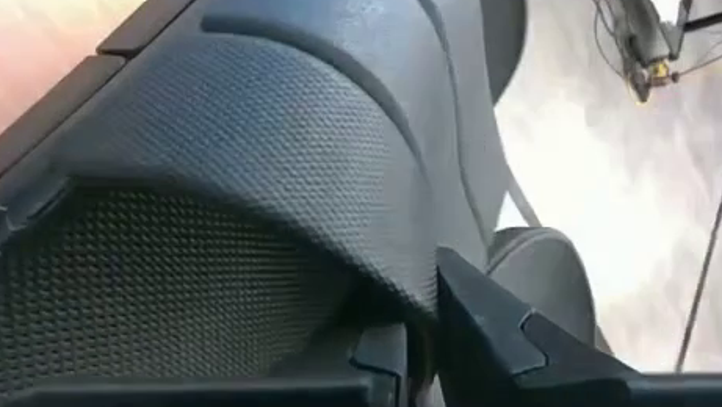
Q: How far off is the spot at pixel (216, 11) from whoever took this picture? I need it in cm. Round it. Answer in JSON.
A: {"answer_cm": 10}
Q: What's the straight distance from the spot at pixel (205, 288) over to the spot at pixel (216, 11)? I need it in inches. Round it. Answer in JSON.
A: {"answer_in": 2}
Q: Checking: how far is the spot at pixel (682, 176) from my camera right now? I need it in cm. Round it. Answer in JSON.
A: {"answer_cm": 298}
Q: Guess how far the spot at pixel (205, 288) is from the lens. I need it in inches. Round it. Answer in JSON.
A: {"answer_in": 4}
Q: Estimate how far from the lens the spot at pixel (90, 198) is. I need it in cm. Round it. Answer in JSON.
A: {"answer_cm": 8}
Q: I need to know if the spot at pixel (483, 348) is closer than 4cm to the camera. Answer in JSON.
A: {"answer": false}
